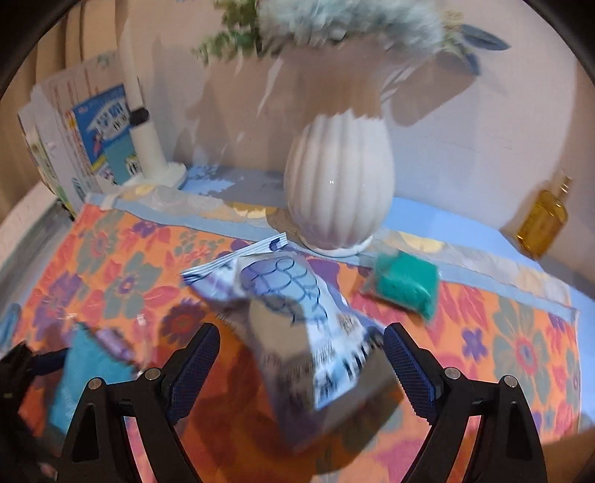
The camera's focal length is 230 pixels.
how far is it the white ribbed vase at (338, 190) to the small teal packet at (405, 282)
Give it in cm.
7.7 cm
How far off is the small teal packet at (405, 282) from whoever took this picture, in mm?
144 mm
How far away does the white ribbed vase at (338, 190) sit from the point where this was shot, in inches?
5.7 in
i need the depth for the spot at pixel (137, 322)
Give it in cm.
15.4 cm
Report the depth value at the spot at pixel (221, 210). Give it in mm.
252 mm
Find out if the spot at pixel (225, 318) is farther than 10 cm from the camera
Yes
